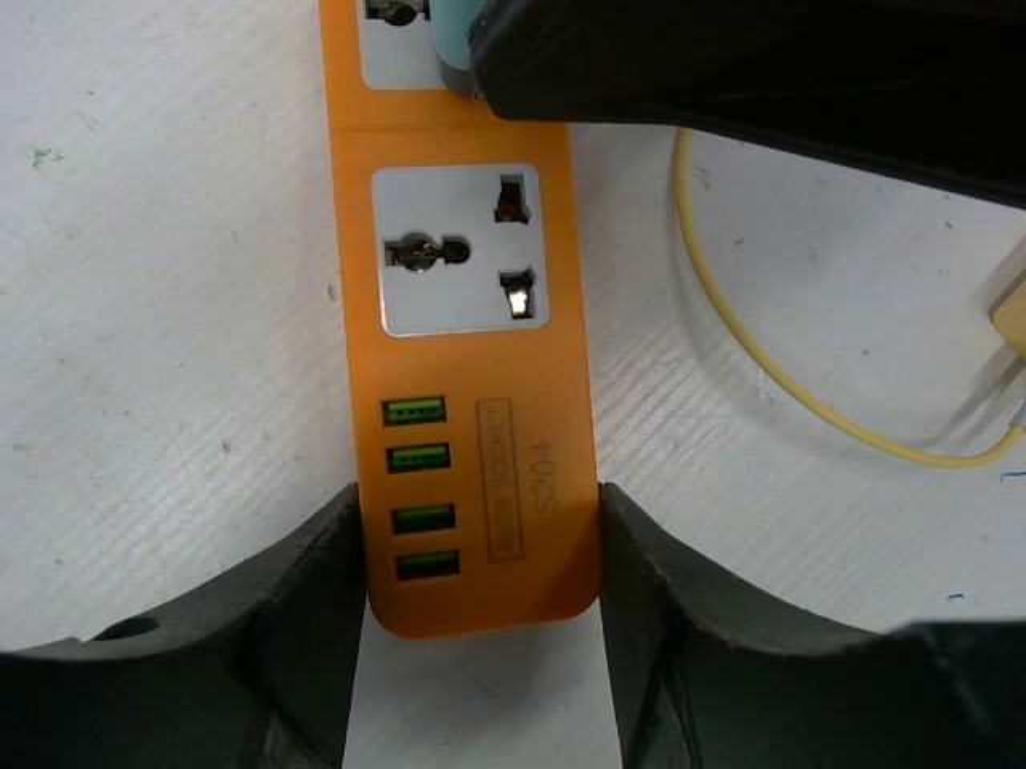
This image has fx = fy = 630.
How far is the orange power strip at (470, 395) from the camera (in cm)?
12.4
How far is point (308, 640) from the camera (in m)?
0.095
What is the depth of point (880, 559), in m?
0.176
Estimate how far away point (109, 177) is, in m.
0.143
